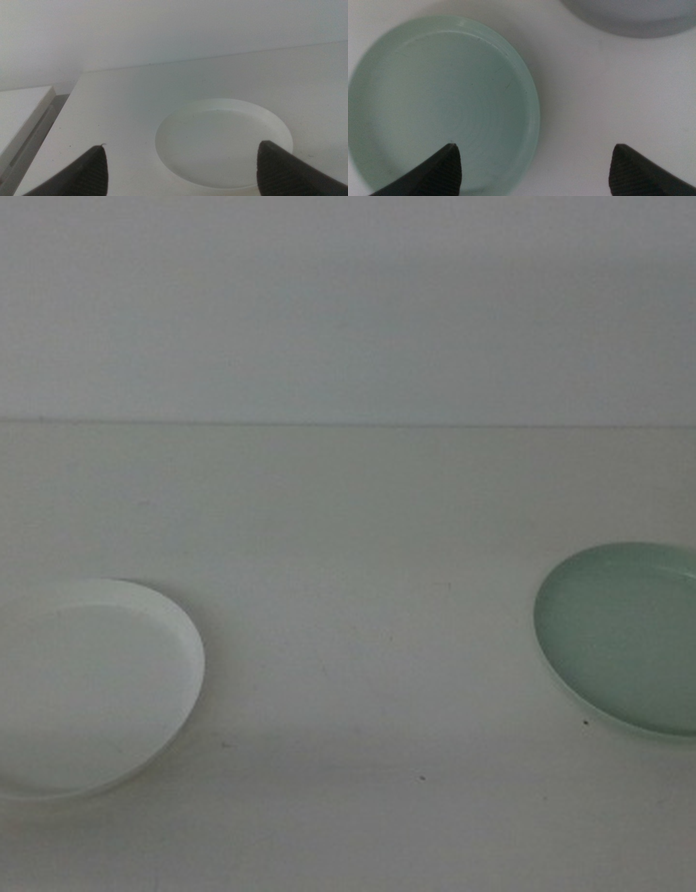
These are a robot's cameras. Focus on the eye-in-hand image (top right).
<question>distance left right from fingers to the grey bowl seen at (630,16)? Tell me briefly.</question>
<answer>That's 9.5 cm right.</answer>
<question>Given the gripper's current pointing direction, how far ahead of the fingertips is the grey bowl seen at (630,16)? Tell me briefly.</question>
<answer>It's 14.4 cm.</answer>
